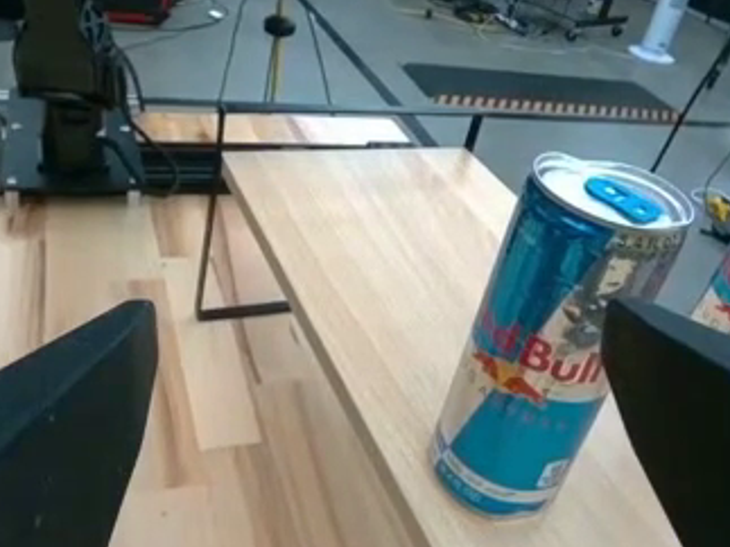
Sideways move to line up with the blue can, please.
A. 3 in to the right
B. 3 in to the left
A. 3 in to the right

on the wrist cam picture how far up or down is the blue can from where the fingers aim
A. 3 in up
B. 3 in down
B. 3 in down

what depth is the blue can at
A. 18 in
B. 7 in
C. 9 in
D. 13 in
C. 9 in

